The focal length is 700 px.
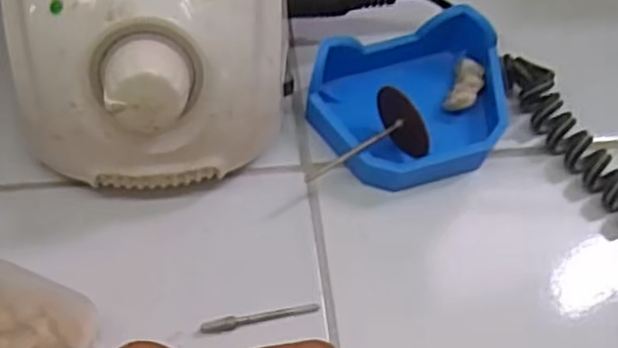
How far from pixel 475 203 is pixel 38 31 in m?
0.18

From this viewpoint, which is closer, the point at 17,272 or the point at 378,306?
the point at 17,272

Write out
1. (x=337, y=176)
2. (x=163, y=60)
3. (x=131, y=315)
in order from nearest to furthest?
1. (x=163, y=60)
2. (x=131, y=315)
3. (x=337, y=176)

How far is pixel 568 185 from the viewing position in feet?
0.98

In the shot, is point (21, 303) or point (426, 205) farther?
point (426, 205)

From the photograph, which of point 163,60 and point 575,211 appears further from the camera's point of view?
point 575,211

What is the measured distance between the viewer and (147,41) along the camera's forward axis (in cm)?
23.0

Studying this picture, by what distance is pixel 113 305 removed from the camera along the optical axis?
10.00 inches

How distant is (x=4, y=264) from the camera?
24.0 centimetres

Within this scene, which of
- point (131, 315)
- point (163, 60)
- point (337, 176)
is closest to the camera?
point (163, 60)

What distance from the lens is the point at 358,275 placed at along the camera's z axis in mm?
270

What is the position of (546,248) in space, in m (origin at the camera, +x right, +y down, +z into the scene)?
(0.093, 0.030, 0.290)

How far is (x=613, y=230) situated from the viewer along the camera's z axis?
0.970 ft

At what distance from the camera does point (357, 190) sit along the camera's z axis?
0.29m

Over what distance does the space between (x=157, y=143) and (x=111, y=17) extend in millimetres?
48

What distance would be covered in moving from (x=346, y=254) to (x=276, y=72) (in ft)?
0.24

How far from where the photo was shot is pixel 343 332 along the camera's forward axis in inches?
10.16

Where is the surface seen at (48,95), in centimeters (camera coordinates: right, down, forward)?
(-9.0, -2.7, 23.8)

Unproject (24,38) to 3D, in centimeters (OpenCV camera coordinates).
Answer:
(-9.8, -4.7, 23.6)

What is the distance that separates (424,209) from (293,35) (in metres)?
0.10

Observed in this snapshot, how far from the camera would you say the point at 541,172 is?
30.0cm

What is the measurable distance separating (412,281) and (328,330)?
0.04 metres
